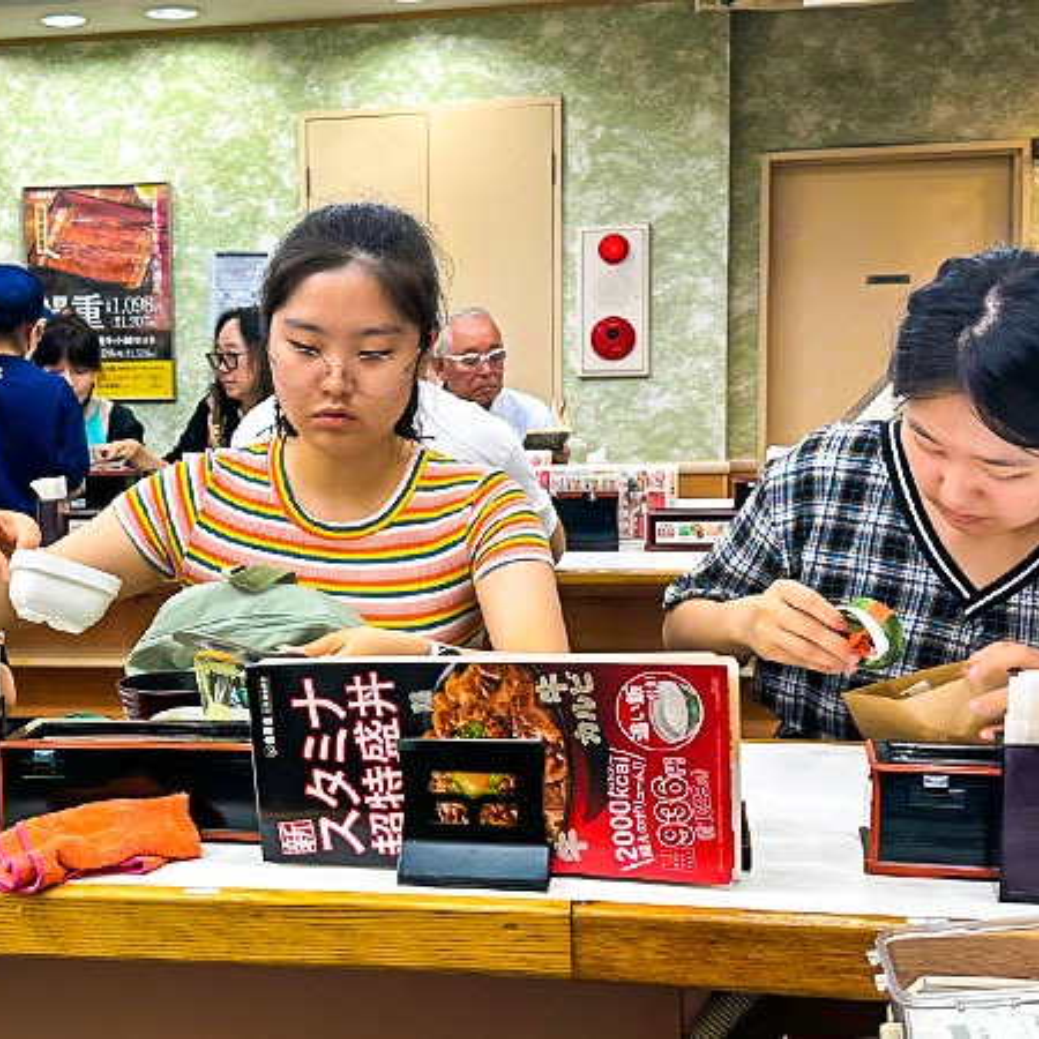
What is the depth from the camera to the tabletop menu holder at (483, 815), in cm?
128.8
